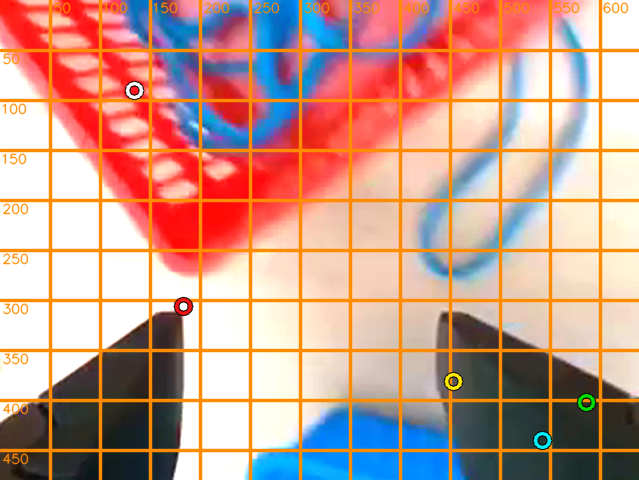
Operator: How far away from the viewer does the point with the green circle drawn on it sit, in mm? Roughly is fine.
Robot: Roughly 77 mm.
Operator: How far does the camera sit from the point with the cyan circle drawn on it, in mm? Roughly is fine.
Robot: It's roughly 79 mm from the lens.
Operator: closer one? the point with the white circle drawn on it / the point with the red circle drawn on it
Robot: I'd say the point with the white circle drawn on it.
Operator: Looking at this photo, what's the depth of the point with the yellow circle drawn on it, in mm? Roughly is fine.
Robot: Close to 103 mm.
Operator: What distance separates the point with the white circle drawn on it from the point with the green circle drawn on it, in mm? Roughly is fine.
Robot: roughly 145 mm
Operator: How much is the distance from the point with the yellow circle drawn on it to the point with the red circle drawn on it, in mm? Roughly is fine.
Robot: About 135 mm apart.
